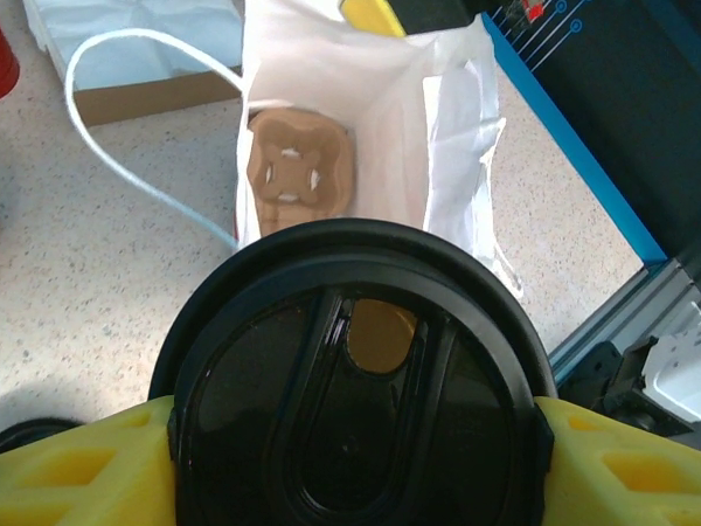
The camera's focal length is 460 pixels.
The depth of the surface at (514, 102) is 68.4 cm.
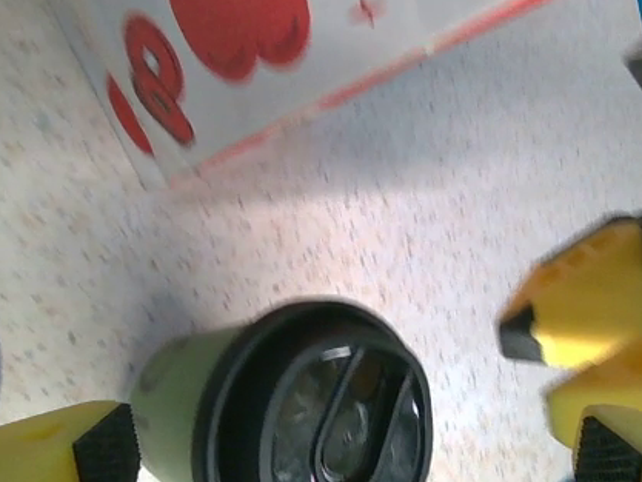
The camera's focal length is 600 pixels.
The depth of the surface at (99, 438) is 8.5 cm.
